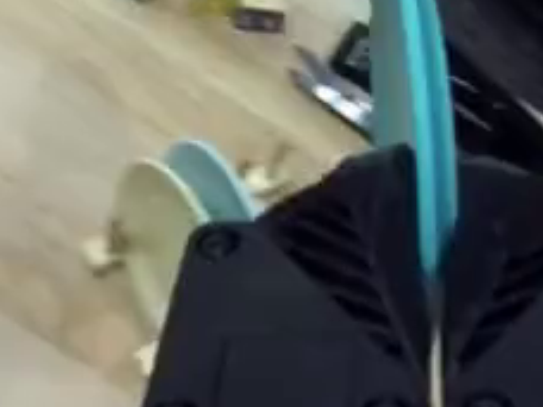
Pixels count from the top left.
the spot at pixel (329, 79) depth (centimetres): 59.5
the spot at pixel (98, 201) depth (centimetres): 54.1
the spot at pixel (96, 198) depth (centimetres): 54.2
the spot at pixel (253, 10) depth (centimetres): 57.8
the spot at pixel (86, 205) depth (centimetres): 53.8
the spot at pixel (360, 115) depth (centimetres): 58.5
